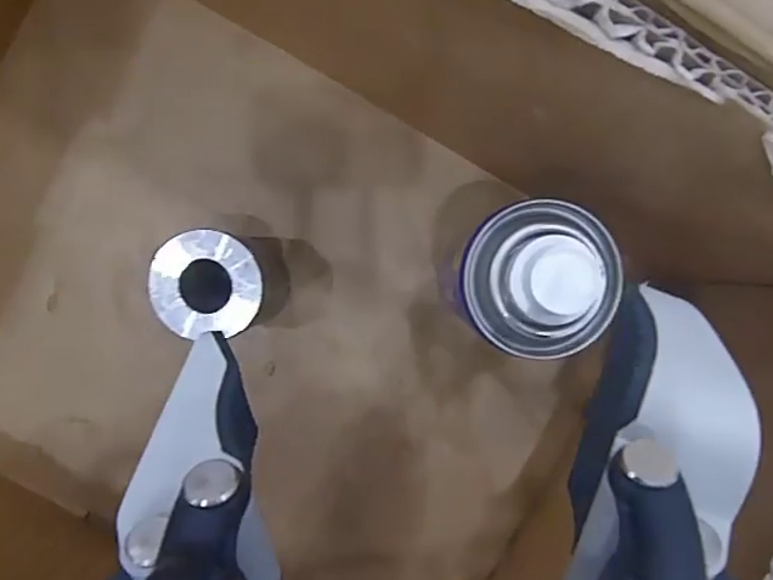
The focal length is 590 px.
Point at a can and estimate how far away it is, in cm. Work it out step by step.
Location: (536, 281)
Endpoints: (483, 338), (599, 221)
Apparent size = sqrt((599 - 483)^2 + (338 - 221)^2) = 165 px
True size: about 4.3 cm
Distance = focal length * true size / apparent size = 590 * 4.3 / 165 = 15.4 cm
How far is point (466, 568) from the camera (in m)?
0.262
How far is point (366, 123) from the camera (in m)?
0.242
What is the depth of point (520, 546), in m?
0.252
